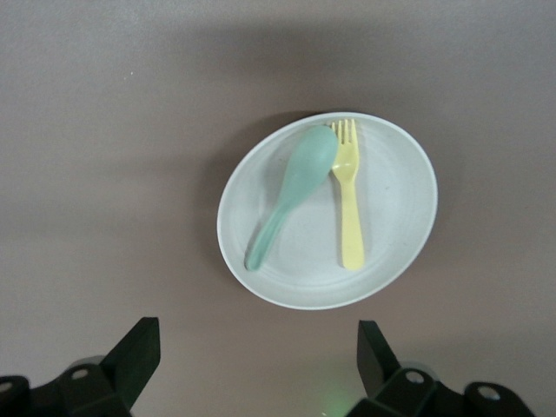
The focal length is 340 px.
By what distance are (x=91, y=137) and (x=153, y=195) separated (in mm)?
66

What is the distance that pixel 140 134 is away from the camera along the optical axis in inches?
10.64

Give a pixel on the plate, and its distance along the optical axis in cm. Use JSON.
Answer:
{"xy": [394, 200], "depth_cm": 33.0}

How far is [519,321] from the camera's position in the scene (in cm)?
44.7

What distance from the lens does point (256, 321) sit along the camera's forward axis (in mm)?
384

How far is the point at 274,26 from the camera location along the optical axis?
0.247 meters

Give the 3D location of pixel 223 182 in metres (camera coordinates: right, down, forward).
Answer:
(-0.051, -0.026, 0.301)

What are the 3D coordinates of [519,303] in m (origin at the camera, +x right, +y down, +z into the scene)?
(0.307, 0.118, 0.430)

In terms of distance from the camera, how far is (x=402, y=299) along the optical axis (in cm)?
39.8

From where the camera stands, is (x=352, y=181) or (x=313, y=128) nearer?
(x=313, y=128)

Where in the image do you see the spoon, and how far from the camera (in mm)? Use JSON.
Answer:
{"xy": [295, 188], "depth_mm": 286}

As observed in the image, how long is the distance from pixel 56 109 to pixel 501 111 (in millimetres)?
374

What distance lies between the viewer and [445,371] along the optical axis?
47.7cm

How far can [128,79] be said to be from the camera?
250 mm

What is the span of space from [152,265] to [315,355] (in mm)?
234

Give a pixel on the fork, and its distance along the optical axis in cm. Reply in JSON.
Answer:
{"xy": [349, 209], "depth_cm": 32.0}

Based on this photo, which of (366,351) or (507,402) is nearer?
(507,402)

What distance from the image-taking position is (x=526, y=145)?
0.323 m

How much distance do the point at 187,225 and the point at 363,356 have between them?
0.716ft

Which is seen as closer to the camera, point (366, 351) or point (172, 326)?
point (366, 351)
